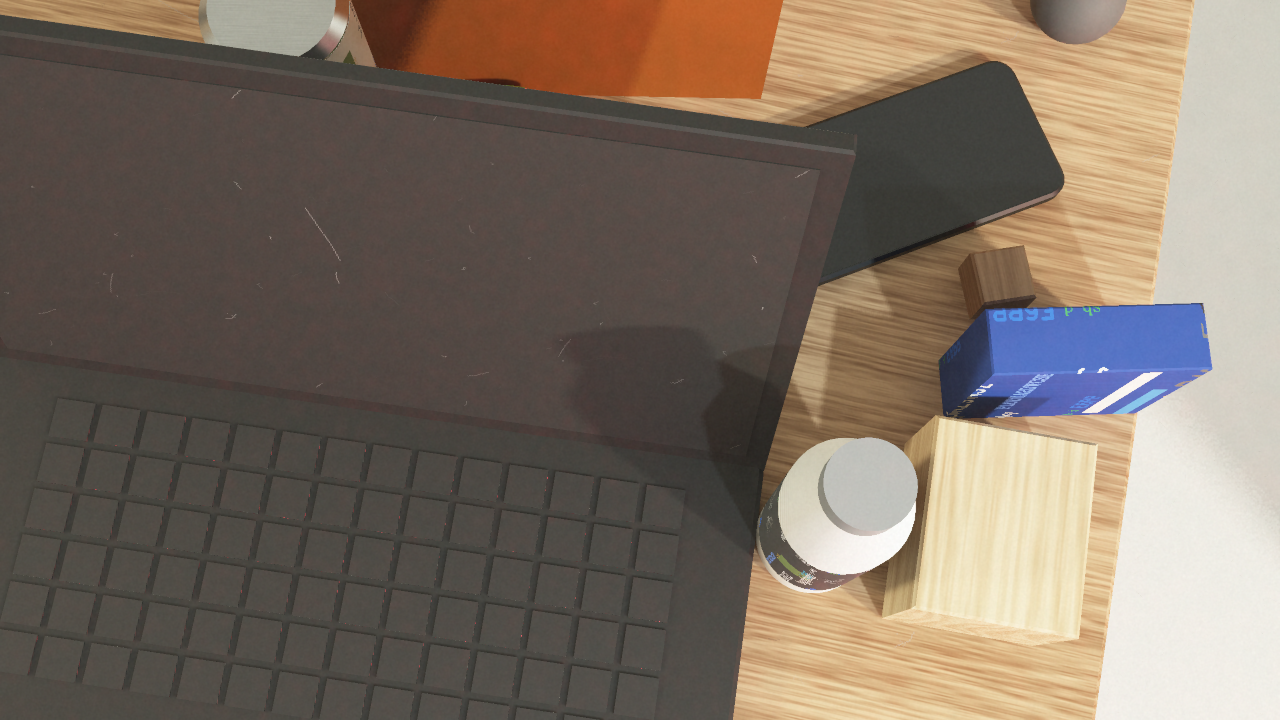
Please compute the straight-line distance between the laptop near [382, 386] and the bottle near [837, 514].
around 0.206 m
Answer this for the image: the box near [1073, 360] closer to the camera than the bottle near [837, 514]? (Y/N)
N
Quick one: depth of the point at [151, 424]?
around 0.561 m
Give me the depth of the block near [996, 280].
around 0.569 m
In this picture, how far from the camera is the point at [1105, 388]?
around 0.529 m
